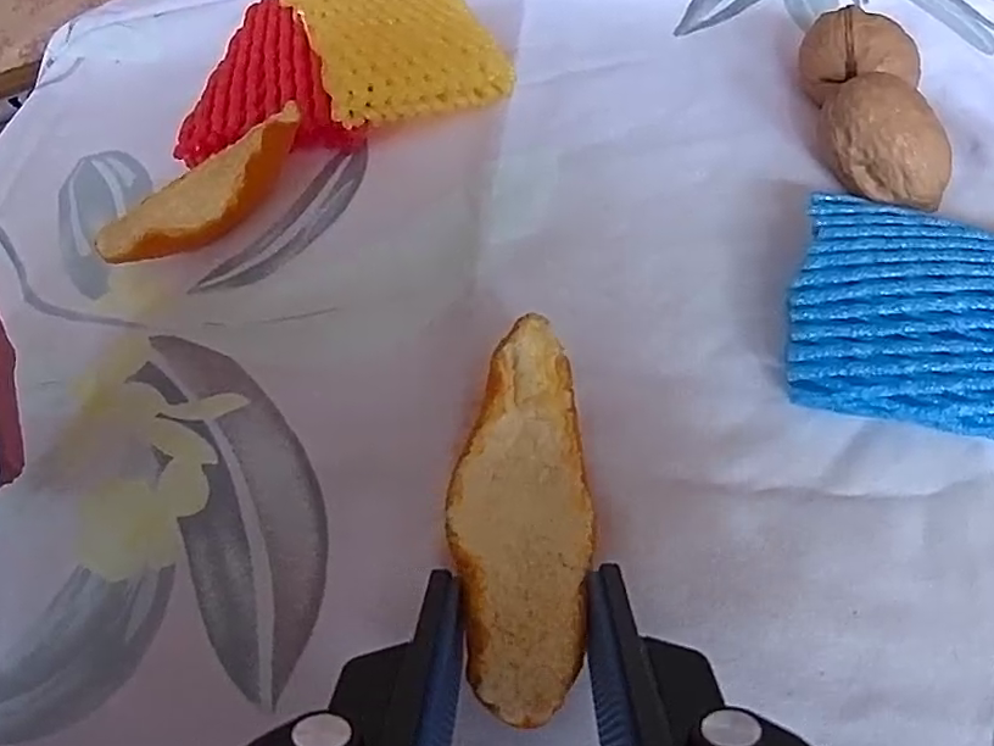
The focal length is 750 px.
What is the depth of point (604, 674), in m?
0.099
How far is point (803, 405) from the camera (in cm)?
14.2
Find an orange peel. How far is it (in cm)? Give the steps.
Position in the image: (523, 517)
Edge pixels: (445, 535), (595, 511)
Apparent size = √((595 − 445)² + (535 − 511)²) = 152 px
Actual size ≈ 2.6 cm
Depth = focal length × actual size / apparent size = 750 × 2.6 / 152 = 12.8 cm
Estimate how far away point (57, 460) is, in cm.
16.5
